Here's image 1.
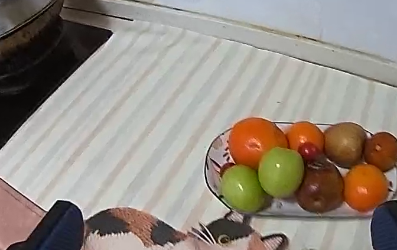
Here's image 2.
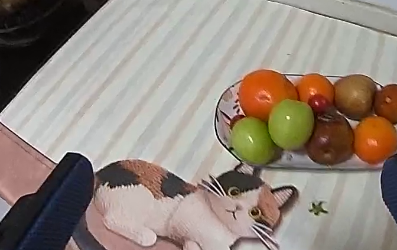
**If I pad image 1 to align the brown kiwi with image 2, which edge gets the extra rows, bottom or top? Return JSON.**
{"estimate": "bottom"}

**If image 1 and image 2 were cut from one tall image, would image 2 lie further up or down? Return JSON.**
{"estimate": "down"}

